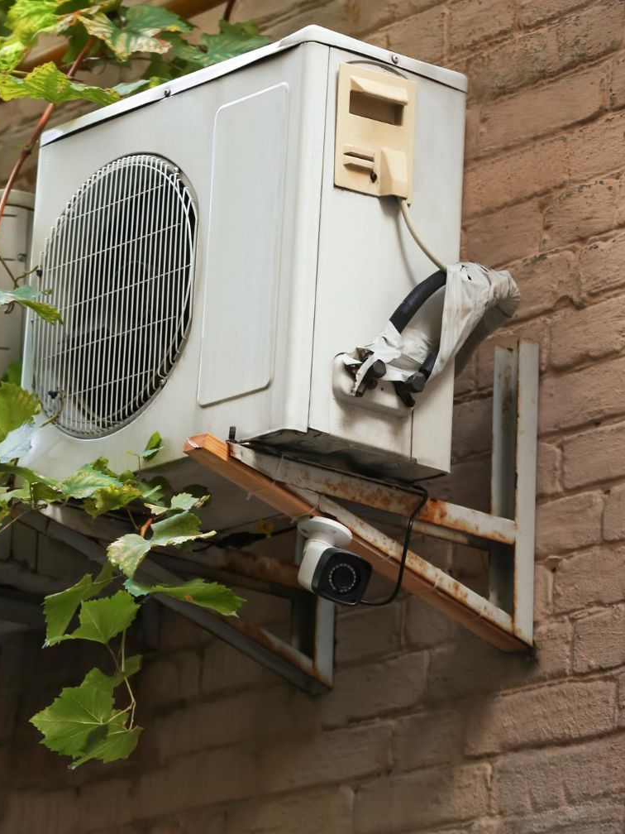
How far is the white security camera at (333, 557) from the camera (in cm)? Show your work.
Opposite edges: (334, 520), (334, 603)
True size ~ 10.0 cm
Size in pixels = 603 - 520 = 83 px
Focal length ~ 3860 px
Distance from the camera = focal length * true size / size in pixels = 3860 * 10.0 / 83 = 465.1 cm
